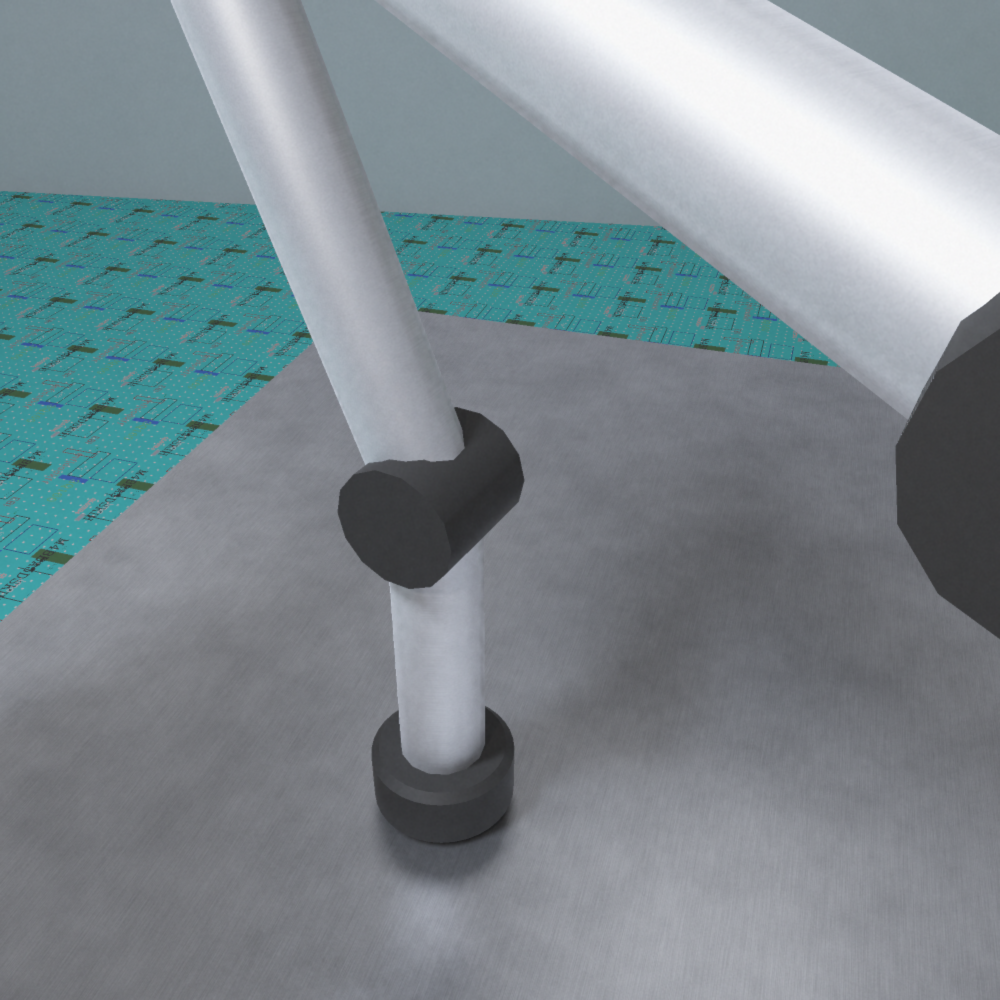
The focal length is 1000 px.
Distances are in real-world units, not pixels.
Distance (pixel (409, 91), pixel (909, 252)) - 3640mm.
Distance (pixel (973, 827), pixel (888, 214)) - 439mm.
Distance (pixel (759, 686), pixel (784, 327)) - 2470mm.
estimated depth of pixel (888, 214) - 145mm.
